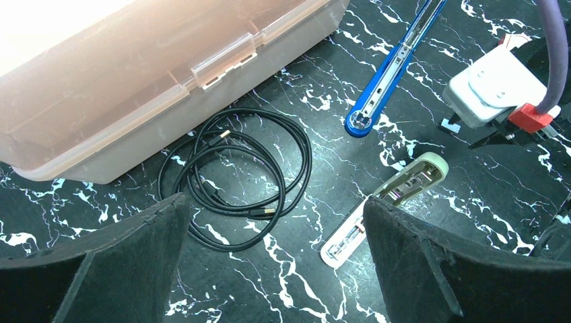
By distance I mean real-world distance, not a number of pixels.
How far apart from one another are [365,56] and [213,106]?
0.234 meters

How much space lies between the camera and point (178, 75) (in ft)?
0.889

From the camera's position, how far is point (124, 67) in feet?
0.766

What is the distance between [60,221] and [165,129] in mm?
183

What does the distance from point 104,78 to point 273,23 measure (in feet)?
0.545

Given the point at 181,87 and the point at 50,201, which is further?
the point at 50,201

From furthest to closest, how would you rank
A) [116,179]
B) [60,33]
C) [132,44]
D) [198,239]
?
[116,179] → [198,239] → [132,44] → [60,33]

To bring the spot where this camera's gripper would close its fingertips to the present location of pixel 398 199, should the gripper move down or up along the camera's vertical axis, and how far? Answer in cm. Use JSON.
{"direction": "down", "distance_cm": 2.2}

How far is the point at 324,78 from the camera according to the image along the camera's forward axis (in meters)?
0.416

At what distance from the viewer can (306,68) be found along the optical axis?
42.0 cm

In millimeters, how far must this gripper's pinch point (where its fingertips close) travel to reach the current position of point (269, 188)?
224

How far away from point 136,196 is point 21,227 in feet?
0.470

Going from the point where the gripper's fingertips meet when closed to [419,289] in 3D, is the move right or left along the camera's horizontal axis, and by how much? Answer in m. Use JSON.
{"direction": "right", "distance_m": 0.046}

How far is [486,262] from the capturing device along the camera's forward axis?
0.211 ft

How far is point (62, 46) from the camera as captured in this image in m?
0.196

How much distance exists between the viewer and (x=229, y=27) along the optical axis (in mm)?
266

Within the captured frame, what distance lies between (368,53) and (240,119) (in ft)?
0.702

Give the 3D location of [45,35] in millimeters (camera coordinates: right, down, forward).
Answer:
(-156, -86, 190)

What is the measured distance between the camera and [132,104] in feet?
0.870

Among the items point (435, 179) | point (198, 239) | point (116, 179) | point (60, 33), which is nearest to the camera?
point (60, 33)

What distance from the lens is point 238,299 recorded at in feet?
1.109

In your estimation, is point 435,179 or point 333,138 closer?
point 435,179

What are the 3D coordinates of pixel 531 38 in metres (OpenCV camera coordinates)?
(0.383, -0.191, 0.438)

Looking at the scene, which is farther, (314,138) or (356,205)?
(314,138)

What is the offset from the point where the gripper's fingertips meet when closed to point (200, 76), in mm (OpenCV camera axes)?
(-74, -102, 130)

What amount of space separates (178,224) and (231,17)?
0.203 meters

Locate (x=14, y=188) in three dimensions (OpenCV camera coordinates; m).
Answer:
(-0.342, 0.031, 0.370)
